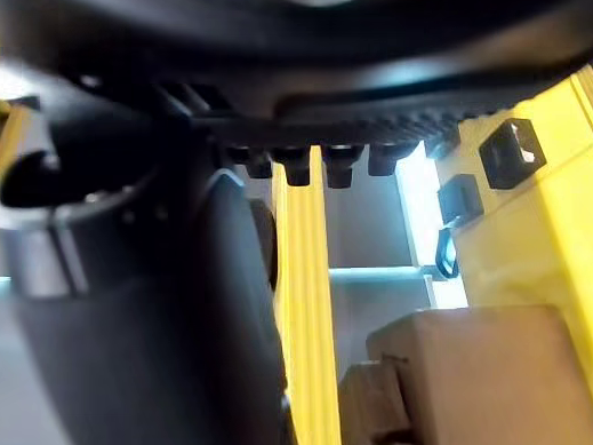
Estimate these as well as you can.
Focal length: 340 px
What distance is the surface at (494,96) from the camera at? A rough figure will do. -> 0.06 m
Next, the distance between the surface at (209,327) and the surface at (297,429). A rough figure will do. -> 0.28 m
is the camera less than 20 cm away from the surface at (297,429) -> no
